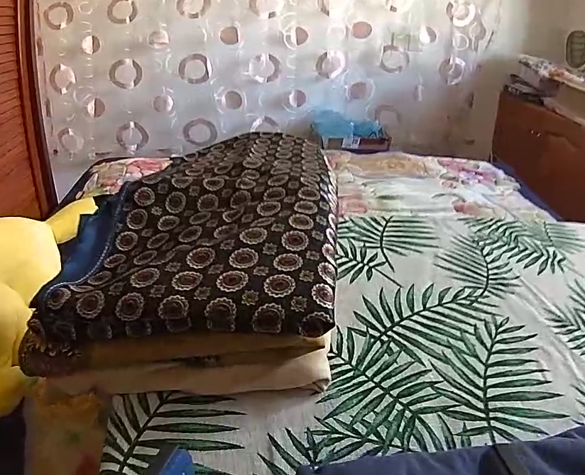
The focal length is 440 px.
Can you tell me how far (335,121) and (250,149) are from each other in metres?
1.694

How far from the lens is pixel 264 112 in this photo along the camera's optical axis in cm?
201.2

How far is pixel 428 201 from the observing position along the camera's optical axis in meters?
1.201

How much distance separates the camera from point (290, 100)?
2.008 meters

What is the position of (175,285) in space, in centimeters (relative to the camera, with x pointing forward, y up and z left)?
(21.1, -2.2, 5.8)

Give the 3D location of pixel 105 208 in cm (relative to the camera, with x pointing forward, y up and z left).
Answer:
(29.0, 2.6, 13.1)

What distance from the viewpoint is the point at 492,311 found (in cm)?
29.8

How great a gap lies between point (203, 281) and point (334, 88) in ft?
6.430

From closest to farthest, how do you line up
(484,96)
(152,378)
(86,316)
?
(86,316)
(152,378)
(484,96)

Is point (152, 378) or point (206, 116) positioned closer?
point (152, 378)

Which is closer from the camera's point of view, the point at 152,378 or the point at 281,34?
the point at 152,378

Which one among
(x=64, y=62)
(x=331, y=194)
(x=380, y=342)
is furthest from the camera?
(x=64, y=62)

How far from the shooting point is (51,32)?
163.0 cm

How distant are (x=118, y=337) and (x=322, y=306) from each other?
0.350 ft

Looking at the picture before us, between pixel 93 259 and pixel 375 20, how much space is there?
1981 millimetres

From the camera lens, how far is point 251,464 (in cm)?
19.1

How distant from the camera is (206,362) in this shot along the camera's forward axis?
22.6 cm

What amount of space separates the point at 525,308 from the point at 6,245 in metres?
0.636

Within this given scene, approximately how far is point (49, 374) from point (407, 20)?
2.102 meters

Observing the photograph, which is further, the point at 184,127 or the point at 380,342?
the point at 184,127

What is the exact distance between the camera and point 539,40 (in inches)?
76.84

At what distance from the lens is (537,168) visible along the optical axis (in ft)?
6.125

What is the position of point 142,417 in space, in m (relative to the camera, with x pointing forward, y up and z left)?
(0.216, -0.094, 0.084)
